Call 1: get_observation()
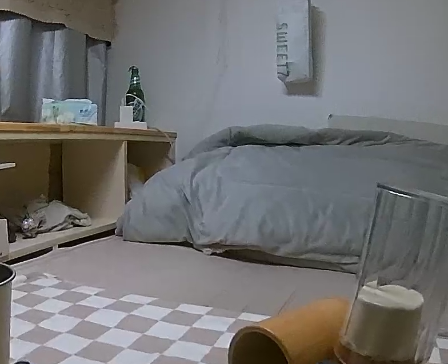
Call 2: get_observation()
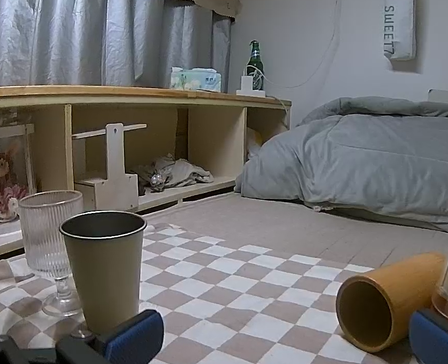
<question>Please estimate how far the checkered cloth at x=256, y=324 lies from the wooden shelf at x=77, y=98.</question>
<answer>613 millimetres</answer>
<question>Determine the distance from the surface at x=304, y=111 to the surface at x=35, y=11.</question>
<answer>1092 millimetres</answer>
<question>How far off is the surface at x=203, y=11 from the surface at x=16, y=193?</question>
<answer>1112 millimetres</answer>
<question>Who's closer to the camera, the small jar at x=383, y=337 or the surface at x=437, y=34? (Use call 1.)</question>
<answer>the small jar at x=383, y=337</answer>
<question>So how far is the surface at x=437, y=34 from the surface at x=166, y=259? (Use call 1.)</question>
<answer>1172 millimetres</answer>
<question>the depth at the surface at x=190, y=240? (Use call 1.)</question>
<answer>1138 millimetres</answer>
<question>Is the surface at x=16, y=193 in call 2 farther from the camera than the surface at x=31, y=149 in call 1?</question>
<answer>no</answer>
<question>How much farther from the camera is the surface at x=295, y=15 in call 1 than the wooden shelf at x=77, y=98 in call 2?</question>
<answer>595 millimetres</answer>
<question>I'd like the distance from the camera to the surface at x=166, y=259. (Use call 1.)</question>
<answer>1008 millimetres</answer>
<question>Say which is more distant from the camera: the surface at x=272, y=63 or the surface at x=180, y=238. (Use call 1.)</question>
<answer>the surface at x=272, y=63</answer>
